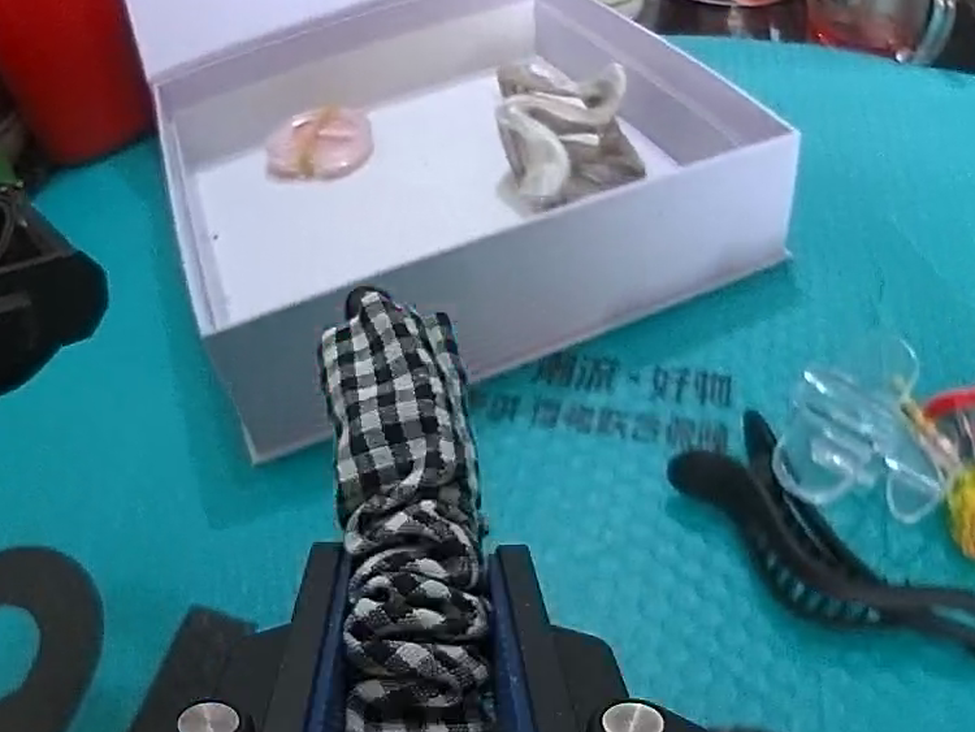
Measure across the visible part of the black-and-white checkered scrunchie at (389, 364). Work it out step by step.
Physical span: about 1.8 cm
Edges: (352, 571), (482, 567)
Apparent span = sqrt((482 - 352)^2 + (571 - 567)^2) = 130 px
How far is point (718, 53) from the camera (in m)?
0.400
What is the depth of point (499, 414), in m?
0.265
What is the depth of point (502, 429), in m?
0.260
